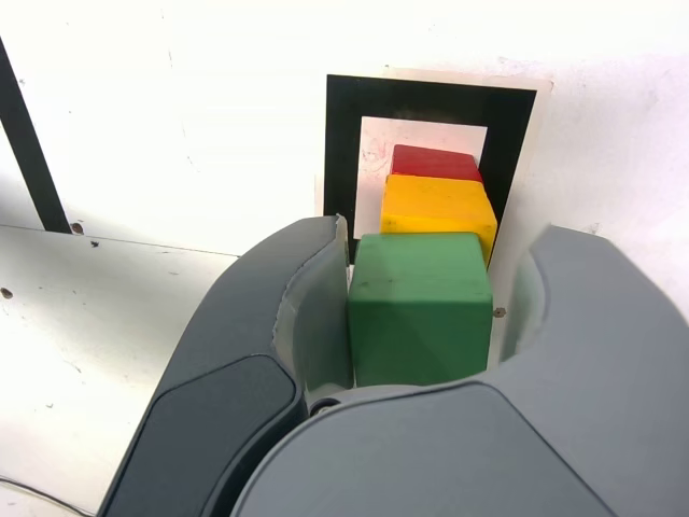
Can you see whether the surface at column 154, row 344 or the yellow cube at column 436, row 208 is farther from the camera? Answer: surface at column 154, row 344
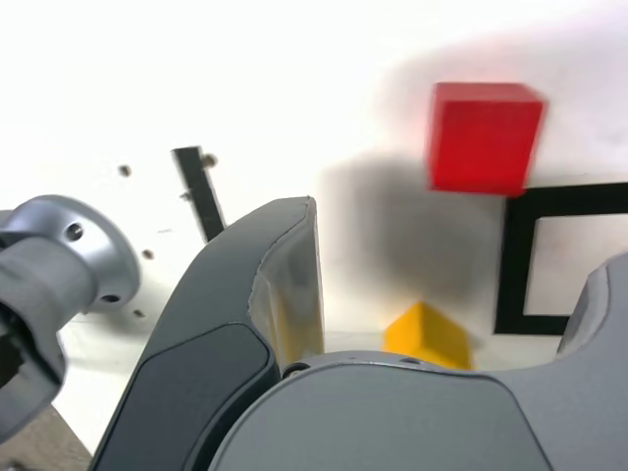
Can you see whether the yellow cube at column 430, row 335 or the red cube at column 484, row 135 is farther from the camera? Answer: yellow cube
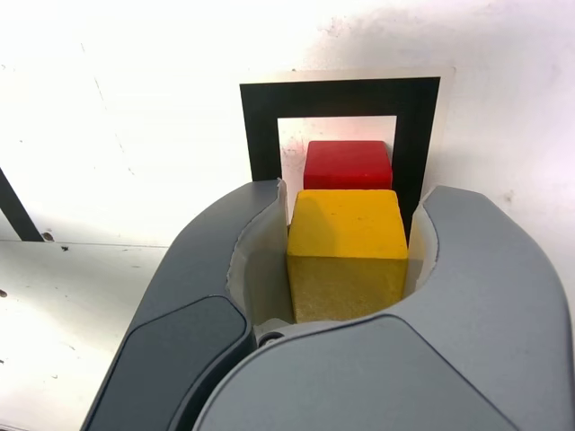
Can you see whether the red cube at column 349, row 164 or the yellow cube at column 344, row 252 is farther from the camera? Answer: red cube
